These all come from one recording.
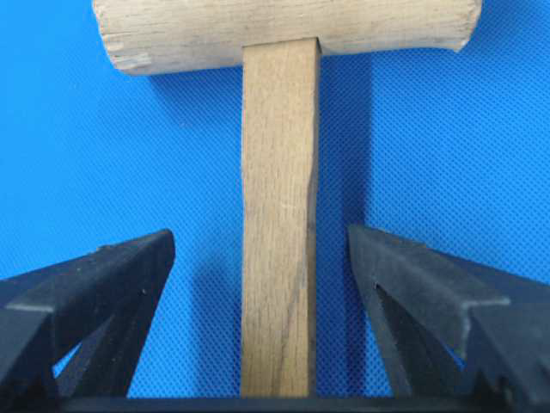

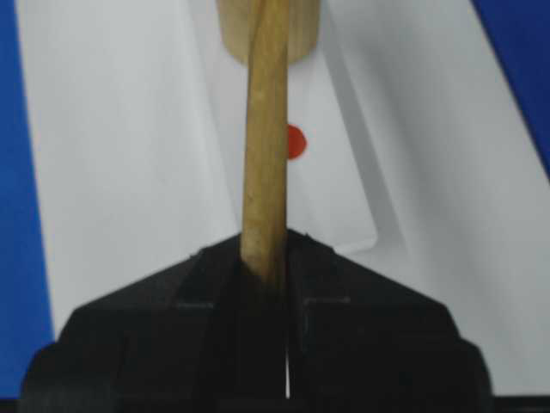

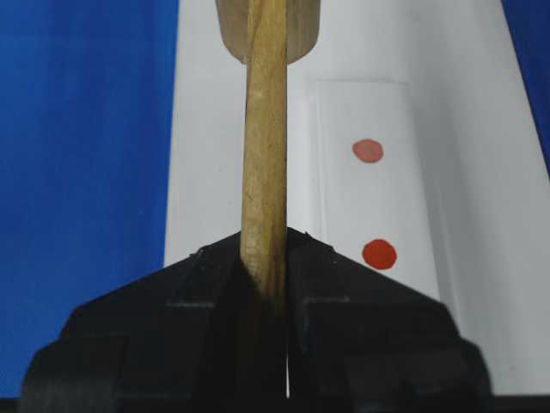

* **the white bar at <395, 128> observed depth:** 318 millimeters
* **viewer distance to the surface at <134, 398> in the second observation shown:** 62 millimeters
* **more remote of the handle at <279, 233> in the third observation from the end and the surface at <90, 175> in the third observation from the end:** The surface at <90, 175> in the third observation from the end
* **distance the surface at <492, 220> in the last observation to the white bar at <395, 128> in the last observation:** 75 millimeters
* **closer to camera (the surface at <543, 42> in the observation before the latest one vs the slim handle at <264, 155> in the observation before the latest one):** The slim handle at <264, 155> in the observation before the latest one
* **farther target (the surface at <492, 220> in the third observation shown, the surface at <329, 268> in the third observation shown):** The surface at <492, 220> in the third observation shown
